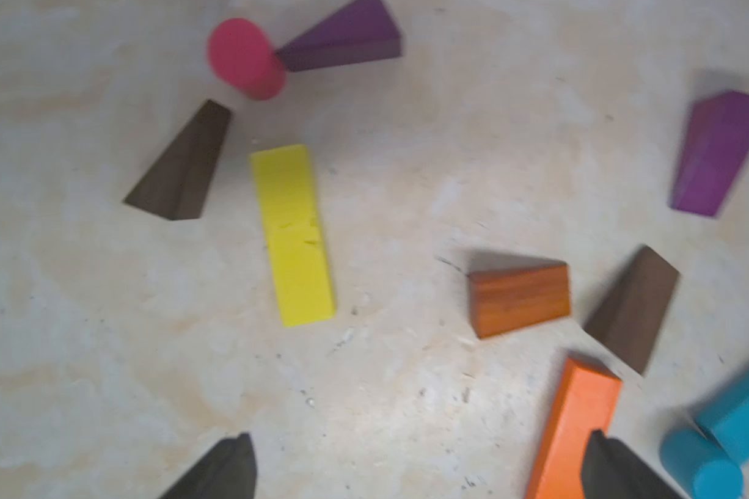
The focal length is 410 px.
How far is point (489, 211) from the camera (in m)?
0.231
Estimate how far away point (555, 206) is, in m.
0.232
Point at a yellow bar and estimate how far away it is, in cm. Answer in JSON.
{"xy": [284, 179], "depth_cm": 21.3}
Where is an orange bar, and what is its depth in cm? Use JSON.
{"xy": [590, 388], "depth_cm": 22.5}
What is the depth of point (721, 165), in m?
0.219
